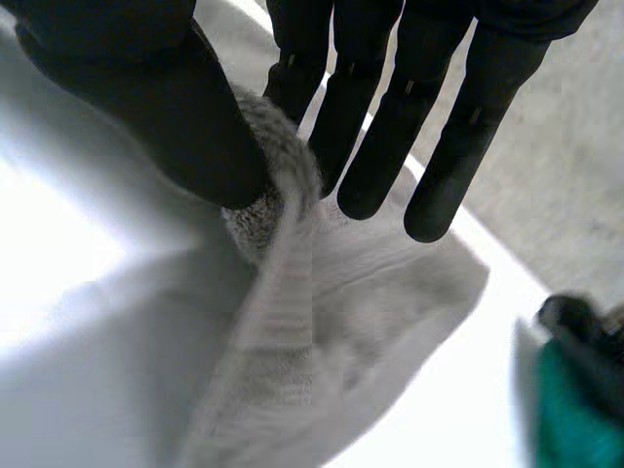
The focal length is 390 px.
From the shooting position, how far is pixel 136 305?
0.541 ft

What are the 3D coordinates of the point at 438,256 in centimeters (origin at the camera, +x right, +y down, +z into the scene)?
(13.0, 2.6, 38.4)

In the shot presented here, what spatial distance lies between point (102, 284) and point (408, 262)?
24.9 cm

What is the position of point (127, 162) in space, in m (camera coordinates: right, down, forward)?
(-0.099, -0.037, 0.208)

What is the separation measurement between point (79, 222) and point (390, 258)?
235 millimetres

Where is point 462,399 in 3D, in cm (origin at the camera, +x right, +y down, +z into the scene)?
(10.7, 11.7, 26.5)

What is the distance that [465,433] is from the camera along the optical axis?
245 millimetres

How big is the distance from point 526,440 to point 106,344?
295mm

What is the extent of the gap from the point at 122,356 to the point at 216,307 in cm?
4.9

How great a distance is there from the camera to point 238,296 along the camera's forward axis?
0.200 m

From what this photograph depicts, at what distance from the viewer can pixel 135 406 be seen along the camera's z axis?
0.143m

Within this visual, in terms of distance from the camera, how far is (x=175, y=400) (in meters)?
0.153

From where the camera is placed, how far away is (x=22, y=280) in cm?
14.4

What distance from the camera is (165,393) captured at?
152 mm

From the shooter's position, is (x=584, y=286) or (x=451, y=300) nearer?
(x=451, y=300)

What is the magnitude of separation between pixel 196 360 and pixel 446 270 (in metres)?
0.277

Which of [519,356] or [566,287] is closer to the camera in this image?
[519,356]

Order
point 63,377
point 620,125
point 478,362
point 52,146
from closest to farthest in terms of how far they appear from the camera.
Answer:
point 63,377 < point 52,146 < point 478,362 < point 620,125

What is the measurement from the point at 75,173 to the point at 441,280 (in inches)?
11.77

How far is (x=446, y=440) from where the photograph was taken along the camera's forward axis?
22.9 cm

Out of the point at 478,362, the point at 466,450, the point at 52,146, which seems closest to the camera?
the point at 52,146

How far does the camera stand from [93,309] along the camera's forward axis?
6.04 inches

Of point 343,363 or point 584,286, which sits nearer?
point 343,363
